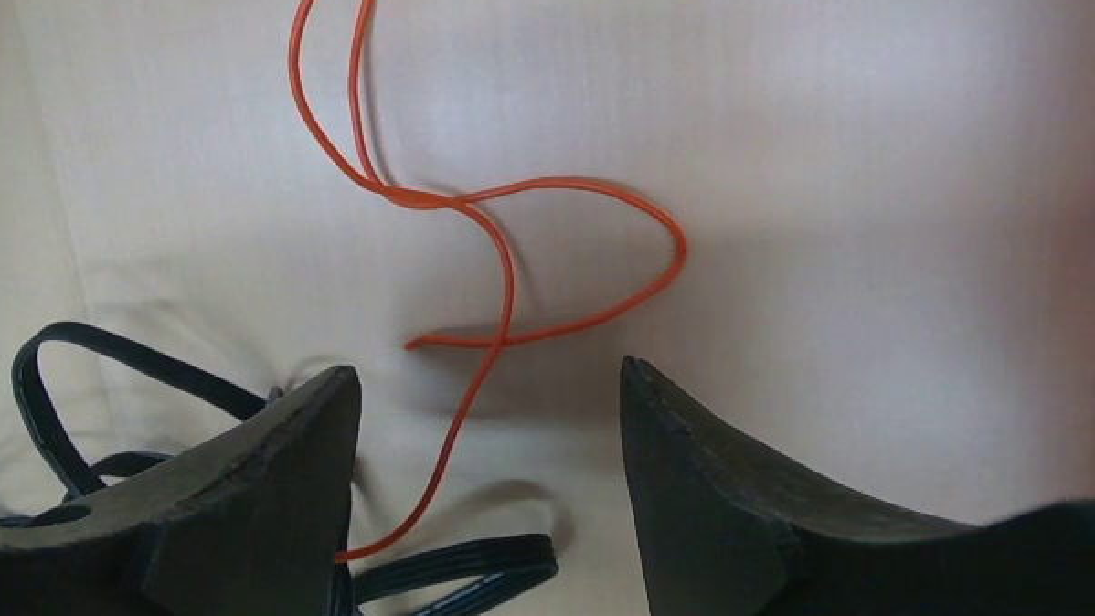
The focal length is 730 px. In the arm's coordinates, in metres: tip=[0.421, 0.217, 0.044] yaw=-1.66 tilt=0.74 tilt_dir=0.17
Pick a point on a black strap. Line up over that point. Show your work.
Black strap: at (163, 368)
Going straight down, the gripper lands at: (505, 361)
Error right in the picture ≈ -0.078 m
Error up in the picture ≈ -0.001 m
Picture right, in the arm's axes = (cos(yaw), sin(yaw)) = (cos(-1.66), sin(-1.66)) = (-0.089, -0.996)
Picture up, in the arm's axes = (-sin(yaw), cos(yaw)) = (0.996, -0.089)
Move = error right × picture right + error up × picture up = -0.078 × (-0.089, -0.996) + (-0.001) × (0.996, -0.089) = (0.006, 0.078) m
Target = tip + move = (0.421, 0.217) + (0.006, 0.078) = (0.427, 0.295) m
Distance to move = √(0.006² + 0.078²) = 0.078 m
Lined up before moving (within 0.02 m)? 0.078 ≥ 0.02, so no
